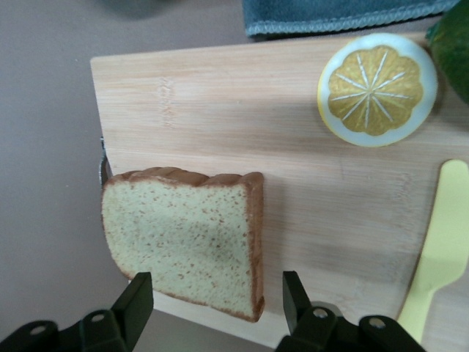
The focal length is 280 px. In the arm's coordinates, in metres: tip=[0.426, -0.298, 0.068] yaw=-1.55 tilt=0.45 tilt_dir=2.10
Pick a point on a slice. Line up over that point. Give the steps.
Slice: at (185, 226)
Spot straight below the gripper: (242, 245)
Gap right in the picture ≈ -0.047 m
Gap up in the picture ≈ 0.005 m
Picture right, in the arm's axes = (cos(yaw), sin(yaw)) = (cos(-1.55), sin(-1.55)) = (0.021, -1.000)
Picture up, in the arm's axes = (-sin(yaw), cos(yaw)) = (1.000, 0.021)
Move = gap right × picture right + gap up × picture up = -0.047 × (0.021, -1.000) + 0.005 × (1.000, 0.021) = (0.004, 0.047) m
Target = tip + move = (0.426, -0.298) + (0.004, 0.047) = (0.430, -0.251) m
Distance to move = √(0.004² + 0.047²) = 0.047 m
Already lined up (within 0.02 m)? 0.047 ≥ 0.02, so no
